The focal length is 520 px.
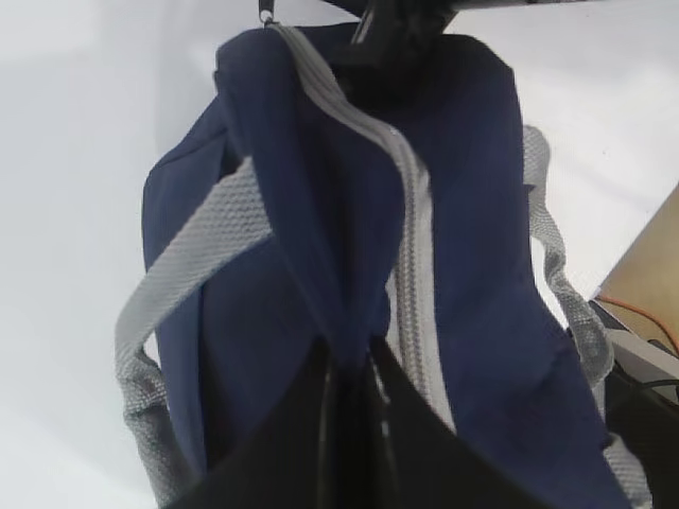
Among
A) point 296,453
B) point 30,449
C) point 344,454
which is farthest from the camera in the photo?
point 30,449

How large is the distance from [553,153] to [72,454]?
39.8 cm

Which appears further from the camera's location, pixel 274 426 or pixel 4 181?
pixel 4 181

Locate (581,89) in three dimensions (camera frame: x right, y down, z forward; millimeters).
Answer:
(181, -111, 395)

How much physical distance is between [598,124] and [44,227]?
1.336 feet

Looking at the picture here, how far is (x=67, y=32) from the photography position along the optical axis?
377 mm

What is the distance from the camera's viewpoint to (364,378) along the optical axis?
0.097m

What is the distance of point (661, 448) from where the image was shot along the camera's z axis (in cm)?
65.3

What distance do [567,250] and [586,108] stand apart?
0.356 feet

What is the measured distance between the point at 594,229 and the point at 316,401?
353 mm

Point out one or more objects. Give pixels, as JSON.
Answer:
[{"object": "zipper", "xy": [408, 191]}]

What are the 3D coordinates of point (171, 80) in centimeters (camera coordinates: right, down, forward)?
(-12.2, -11.4, 38.0)

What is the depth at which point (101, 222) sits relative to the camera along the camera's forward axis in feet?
1.212

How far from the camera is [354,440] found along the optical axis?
97 mm

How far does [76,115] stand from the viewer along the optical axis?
37.5cm

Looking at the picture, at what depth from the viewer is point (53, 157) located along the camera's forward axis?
371 millimetres

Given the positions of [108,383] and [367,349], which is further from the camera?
[108,383]

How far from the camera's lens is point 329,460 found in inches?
2.90
